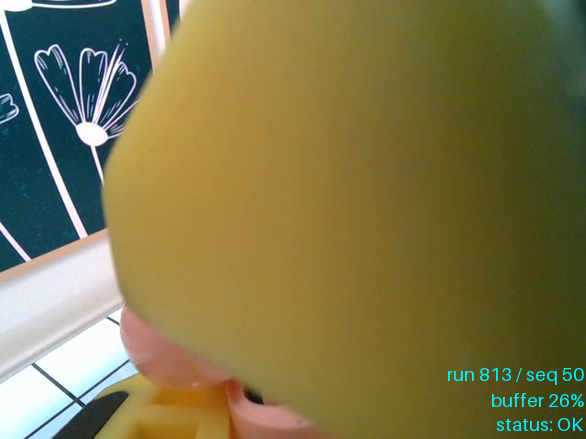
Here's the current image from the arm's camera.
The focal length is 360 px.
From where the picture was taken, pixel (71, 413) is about 37.8 cm away.
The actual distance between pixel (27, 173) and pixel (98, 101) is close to 12.9 cm.
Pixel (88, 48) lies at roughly 45.4 cm from the camera.
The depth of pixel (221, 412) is 6.1 cm.
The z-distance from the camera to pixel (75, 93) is 45.3 cm.
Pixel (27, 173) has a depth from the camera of 42.6 cm.
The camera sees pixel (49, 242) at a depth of 46.5 cm.
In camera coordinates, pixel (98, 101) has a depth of 47.9 cm.
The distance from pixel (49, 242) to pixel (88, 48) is 25.4 cm.
